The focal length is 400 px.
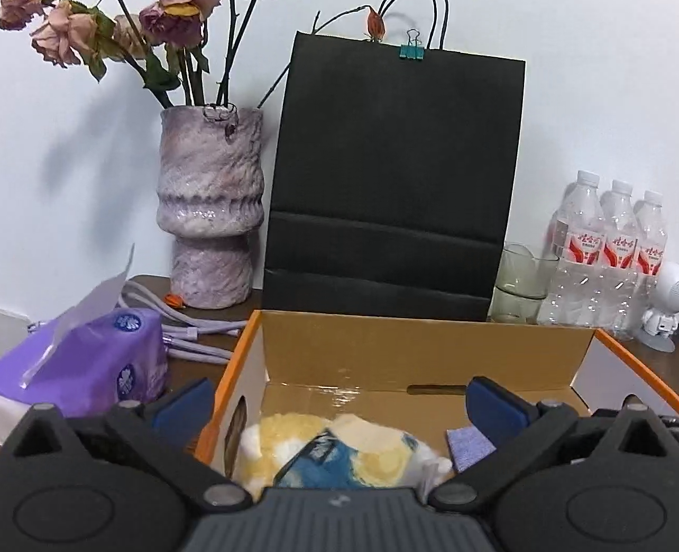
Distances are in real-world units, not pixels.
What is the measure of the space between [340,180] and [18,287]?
736 mm

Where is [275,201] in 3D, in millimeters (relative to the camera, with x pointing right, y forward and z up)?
(-69, 414, 80)

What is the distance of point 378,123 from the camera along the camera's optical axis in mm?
390

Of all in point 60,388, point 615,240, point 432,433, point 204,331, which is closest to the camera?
point 60,388

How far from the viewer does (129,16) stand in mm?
333

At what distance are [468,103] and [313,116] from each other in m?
0.163

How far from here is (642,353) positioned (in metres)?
0.447

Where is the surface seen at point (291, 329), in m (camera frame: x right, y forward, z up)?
(-0.040, 0.323, -0.044)

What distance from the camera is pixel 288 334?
324 millimetres

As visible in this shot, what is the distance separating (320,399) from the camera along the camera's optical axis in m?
0.324

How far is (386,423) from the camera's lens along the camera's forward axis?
30.1cm

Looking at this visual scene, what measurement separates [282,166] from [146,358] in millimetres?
238

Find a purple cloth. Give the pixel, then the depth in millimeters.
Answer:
(467, 446), 263 millimeters

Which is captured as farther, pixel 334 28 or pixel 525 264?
pixel 525 264

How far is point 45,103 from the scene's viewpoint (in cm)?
51.6

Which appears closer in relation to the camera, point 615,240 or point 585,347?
point 585,347

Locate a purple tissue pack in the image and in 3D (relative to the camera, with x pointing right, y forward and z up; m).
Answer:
(81, 367), at (-0.163, 0.206, -0.057)

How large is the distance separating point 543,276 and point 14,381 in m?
0.582

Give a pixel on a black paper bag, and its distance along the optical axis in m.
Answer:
[393, 177], 0.402 m

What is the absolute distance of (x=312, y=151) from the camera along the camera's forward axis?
0.400 metres
